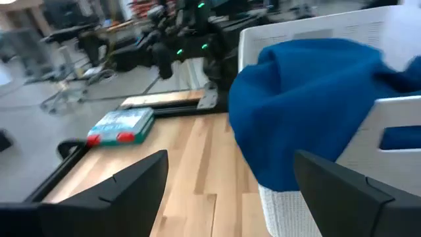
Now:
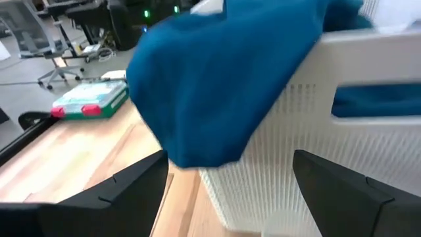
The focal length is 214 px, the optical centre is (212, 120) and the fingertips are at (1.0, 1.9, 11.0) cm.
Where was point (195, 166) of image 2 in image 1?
[287, 190]
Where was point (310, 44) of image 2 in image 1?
[369, 107]
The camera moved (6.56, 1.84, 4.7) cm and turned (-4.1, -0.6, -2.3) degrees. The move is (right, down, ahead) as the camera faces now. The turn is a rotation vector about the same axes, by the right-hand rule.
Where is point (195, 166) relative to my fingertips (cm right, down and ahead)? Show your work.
Match in image 1: (287, 190)
Lens distortion: small
With the camera's turn undone = (287, 190) rotated by (4.1, 0.6, 2.3) degrees = (285, 177)
Disparity in x = 285 - 195 = 90 px
Pixels from centre = 285 - 212 = 73 px
Depth = (focal length * move right - pixels from centre * move ahead) / disparity = (214 * 6.56 - 73 * 4.7) / 90 = (1403.84 - 343.1) / 90 = 1060.74 / 90 = 11.8 cm
Right of the camera = (x - centre x) * depth / focal length = (195 - 212) * 11.8 / 214 = -0.9 cm
Down from the camera = (y - centre y) * depth / focal length = (166 - 120) * 11.8 / 214 = 2.5 cm
Offset = (right, down, depth) - fingertips = (-0.9, 2.5, 11.8) - (1.0, 1.9, 11.0) = (-1.9, 0.6, 0.8) cm
Between the fingers? maybe
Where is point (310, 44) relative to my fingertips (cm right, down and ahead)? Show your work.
Match in image 1: (369, 107)
Lens distortion: small
With the camera's turn undone = (369, 107) rotated by (4.1, 0.6, 2.3) degrees = (374, 98)
Disparity in x = 374 - 310 = 64 px
Pixels from centre = 374 - 212 = 162 px
Depth = (focal length * move right - pixels from centre * move ahead) / disparity = (214 * 6.56 - 162 * 4.7) / 64 = (1403.84 - 761.4) / 64 = 642.44 / 64 = 10.0 cm
Right of the camera = (x - centre x) * depth / focal length = (310 - 212) * 10.0 / 214 = 4.6 cm
Down from the camera = (y - centre y) * depth / focal length = (44 - 120) * 10.0 / 214 = -3.6 cm
Offset = (right, down, depth) - fingertips = (4.6, -3.6, 10.0) - (1.0, 1.9, 11.0) = (3.6, -5.5, -1.0) cm
Between the fingers? no
